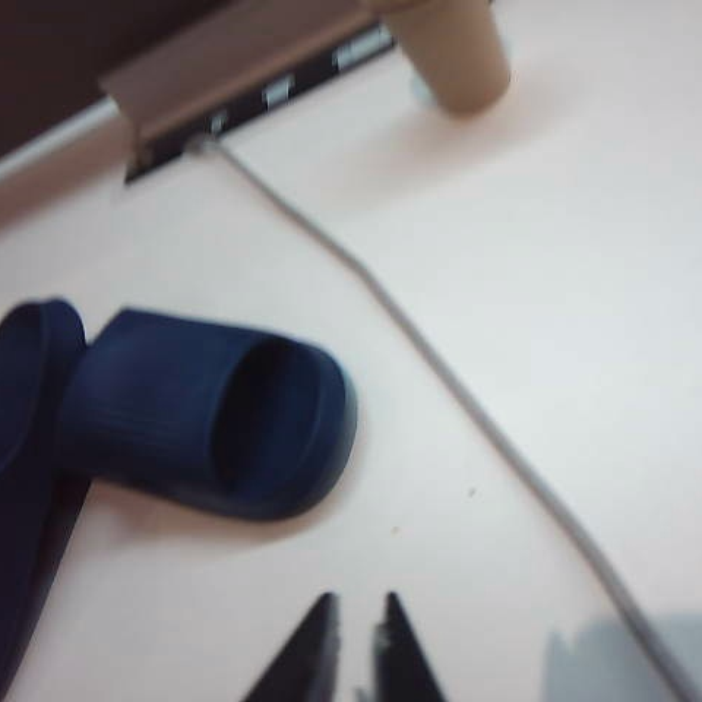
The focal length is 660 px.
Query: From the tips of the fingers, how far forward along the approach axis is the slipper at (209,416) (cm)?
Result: Roughly 20.3cm.
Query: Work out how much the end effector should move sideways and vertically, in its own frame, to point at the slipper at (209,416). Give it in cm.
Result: Shift 10.2cm to the left and 12.2cm down.
